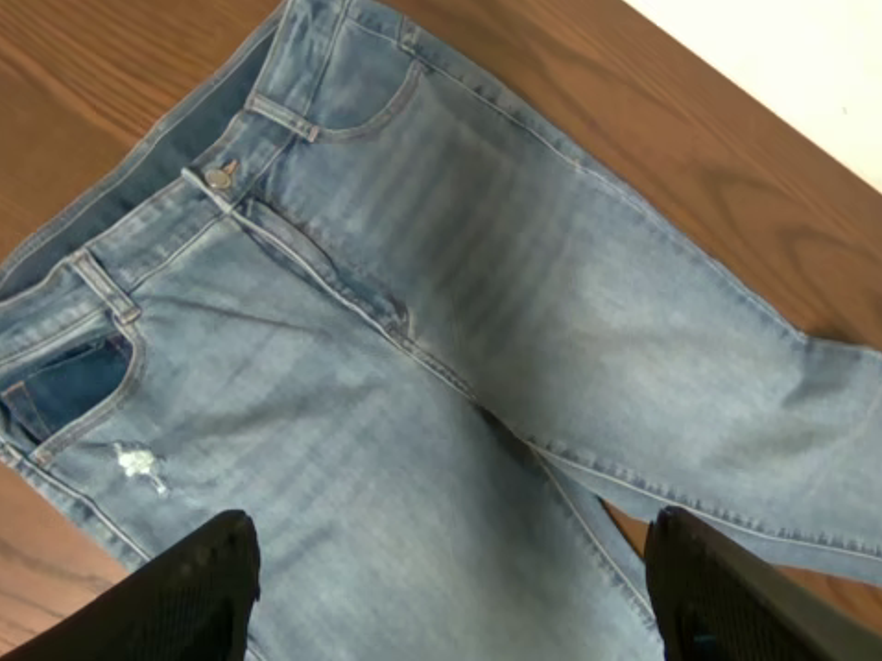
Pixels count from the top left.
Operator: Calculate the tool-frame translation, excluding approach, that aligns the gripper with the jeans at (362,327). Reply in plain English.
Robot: Aligning the claw with the jeans at (362,327) in the gripper's frame takes 6.4 cm to the left and 11.1 cm down.
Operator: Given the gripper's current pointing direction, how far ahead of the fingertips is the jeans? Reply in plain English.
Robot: Depth-wise, along the approach, the jeans lie in front of the fingers by 30.5 cm.
